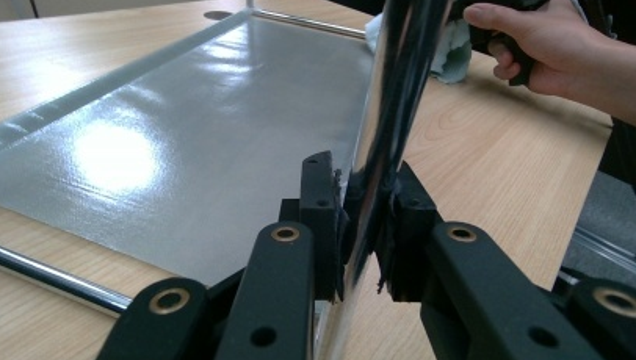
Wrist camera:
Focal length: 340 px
**What's the distance between the chrome post at (393, 91) and the surface at (270, 111)?**
About 24.8 cm.

**The surface at (121, 226) vs the chrome post at (393, 91), which is nearer the lens?**
The chrome post at (393, 91).

**For this photo, is the surface at (447, 191) or the surface at (63, 224) closer to the camera?**
The surface at (63, 224).

**Along the viewing direction, how far away is the surface at (270, 111)?**
About 30.8 cm.

**Work out how far the surface at (82, 268) is from the camera's viewpoint.**
About 17.0 cm.

**How far do you reckon the surface at (121, 226) is from the surface at (82, 268)?**
About 3.0 cm.

